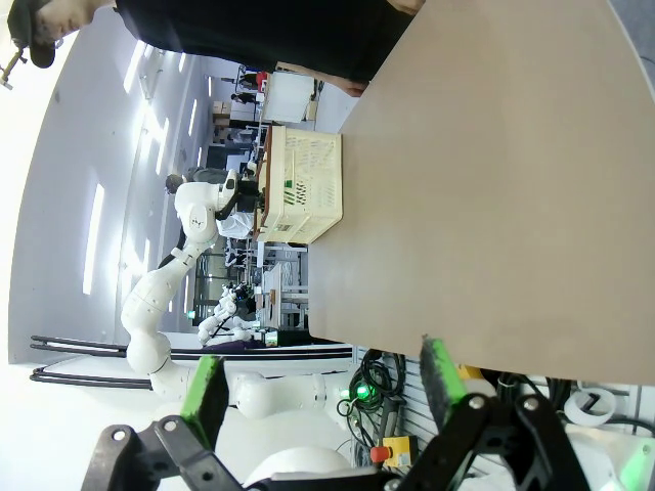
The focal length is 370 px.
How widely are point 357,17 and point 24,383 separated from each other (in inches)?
86.82

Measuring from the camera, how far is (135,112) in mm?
4234

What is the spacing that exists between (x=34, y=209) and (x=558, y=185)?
3.212 m

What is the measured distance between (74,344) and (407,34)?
1.947 meters

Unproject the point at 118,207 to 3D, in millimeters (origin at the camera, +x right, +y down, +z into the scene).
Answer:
(-2551, -559, 3962)

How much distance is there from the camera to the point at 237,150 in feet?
19.965

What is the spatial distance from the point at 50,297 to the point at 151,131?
10.440ft

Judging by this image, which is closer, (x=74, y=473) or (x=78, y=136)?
(x=74, y=473)

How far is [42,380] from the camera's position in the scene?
143.0 cm

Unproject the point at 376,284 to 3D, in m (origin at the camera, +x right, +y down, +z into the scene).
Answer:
(0.097, 0.064, 0.740)

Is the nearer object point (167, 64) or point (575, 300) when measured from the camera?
point (575, 300)

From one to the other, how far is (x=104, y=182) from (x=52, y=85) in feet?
4.835

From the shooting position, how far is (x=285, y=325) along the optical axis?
12.062 feet

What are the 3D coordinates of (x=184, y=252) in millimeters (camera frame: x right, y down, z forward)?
(-411, -3, 1004)

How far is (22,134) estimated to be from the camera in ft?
6.470

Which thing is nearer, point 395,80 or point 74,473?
point 395,80

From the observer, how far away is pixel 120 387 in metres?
1.541

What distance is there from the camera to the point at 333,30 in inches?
30.31

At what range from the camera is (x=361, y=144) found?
2.769 feet

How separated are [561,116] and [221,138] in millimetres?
6304

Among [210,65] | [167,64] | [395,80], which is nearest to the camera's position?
[395,80]

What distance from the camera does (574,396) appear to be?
36.3 cm

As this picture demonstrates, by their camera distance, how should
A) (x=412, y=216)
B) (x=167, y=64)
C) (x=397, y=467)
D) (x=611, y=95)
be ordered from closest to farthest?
(x=611, y=95) → (x=412, y=216) → (x=397, y=467) → (x=167, y=64)
